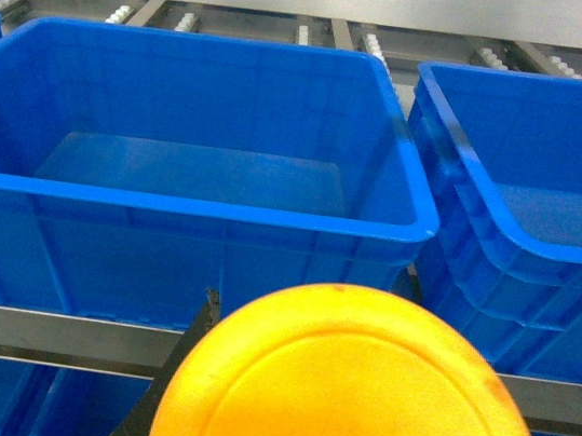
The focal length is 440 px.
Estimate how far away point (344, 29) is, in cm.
99.7
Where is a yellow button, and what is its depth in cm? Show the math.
Pixel: (344, 381)
Opposite edges: (174, 375), (497, 375)
Size in pixels = 497 − 174 = 323 px
Real size ≈ 6.2 cm
Distance = focal length × real size ÷ size in pixels = 440 × 6.2 ÷ 323 = 8.4 cm
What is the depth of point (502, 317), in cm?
33.2
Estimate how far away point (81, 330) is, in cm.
38.6
